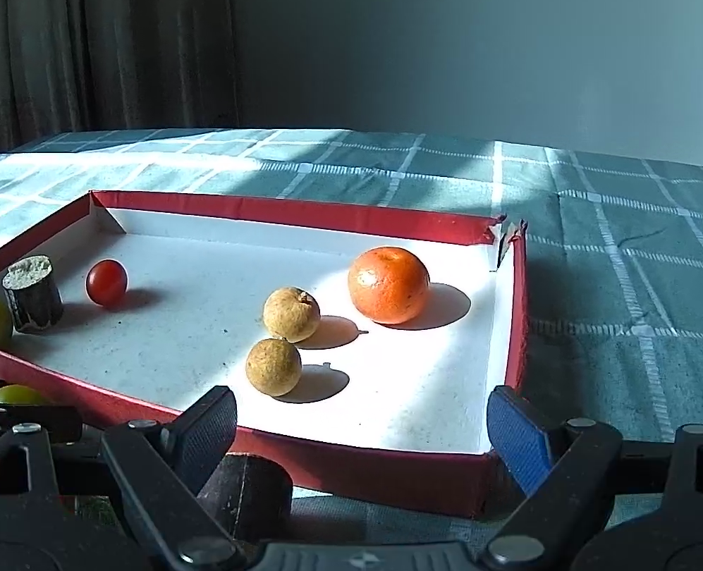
Q: Estimate the camera's range to the surface at (192, 346).
A: 26.7 centimeters B: 16.6 centimeters C: 10.3 centimeters
A: A
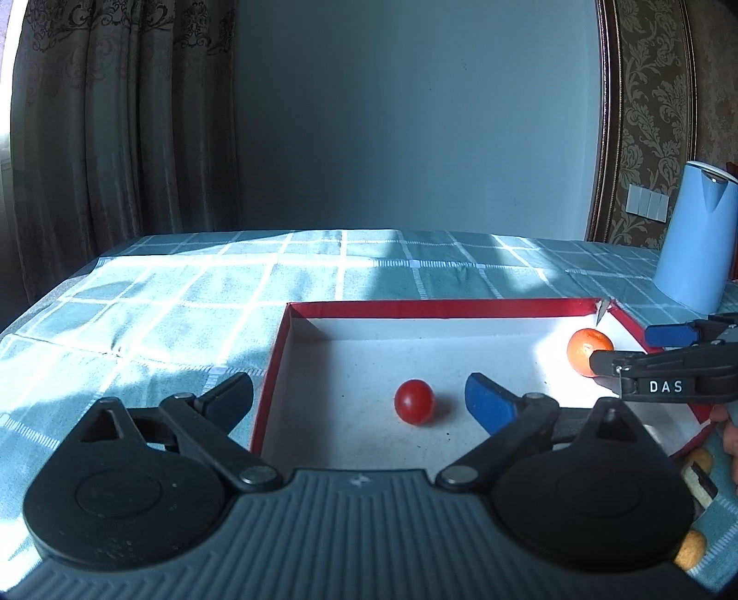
Q: Estimate the camera's range to the surface at (494, 521).
A: 4.6 centimeters B: 2.8 centimeters
A: A
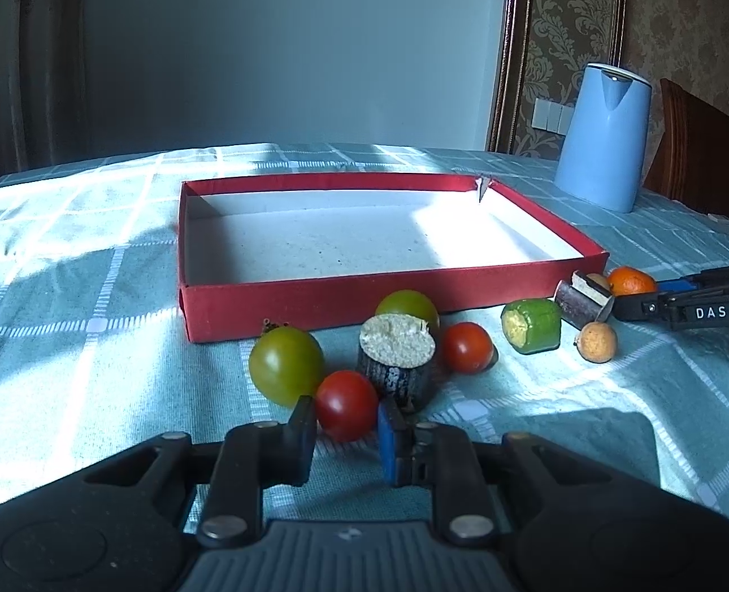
Q: Estimate the camera's range to the surface at (277, 530).
A: 2.5 centimeters B: 3.8 centimeters C: 5.8 centimeters
A: C
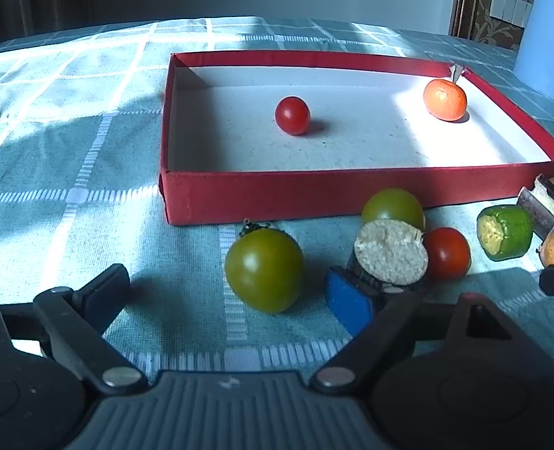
Q: Estimate the camera's range to the surface at (380, 133).
A: 28.0 centimeters B: 18.5 centimeters C: 12.2 centimeters D: 8.1 centimeters
A: A
